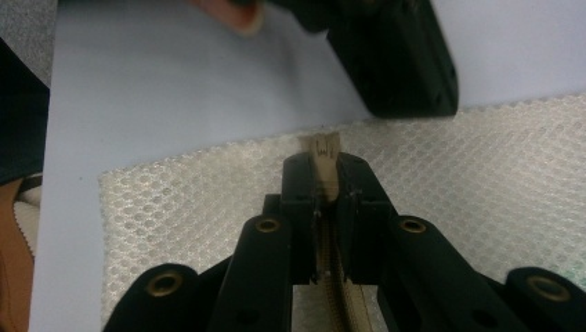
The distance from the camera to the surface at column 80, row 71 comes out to 13 cm.
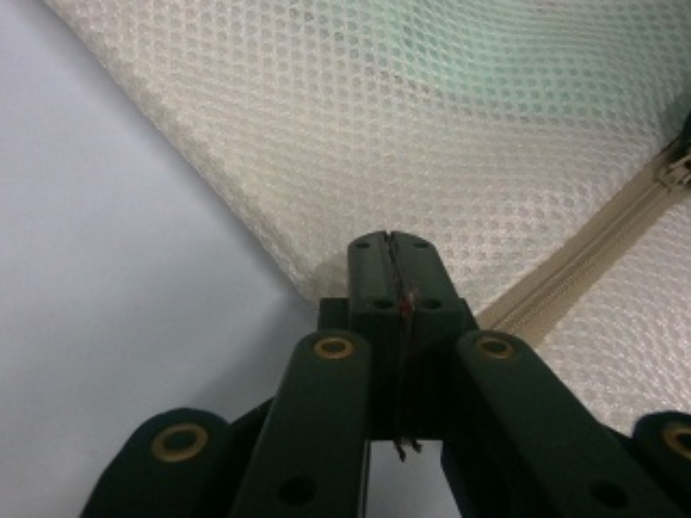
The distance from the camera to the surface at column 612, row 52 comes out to 15 cm.
